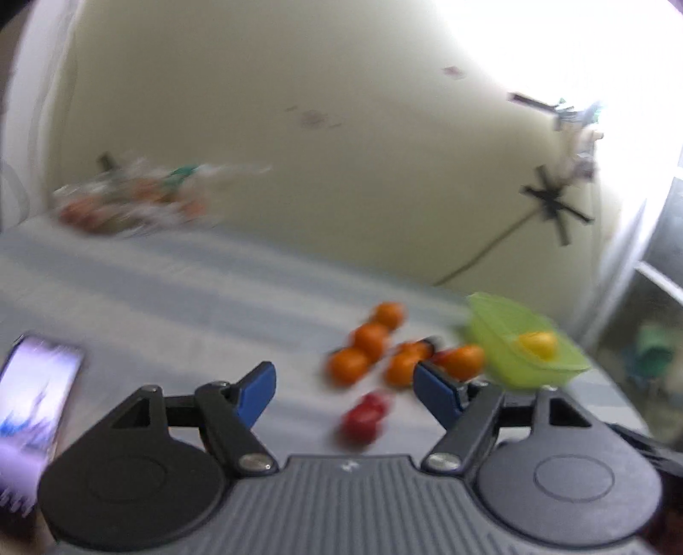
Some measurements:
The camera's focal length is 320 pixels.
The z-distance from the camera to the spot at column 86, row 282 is 11.0 inches.
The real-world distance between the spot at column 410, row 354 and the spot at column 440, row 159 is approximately 13.2 inches.
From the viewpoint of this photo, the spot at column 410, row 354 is 13.3 inches away.
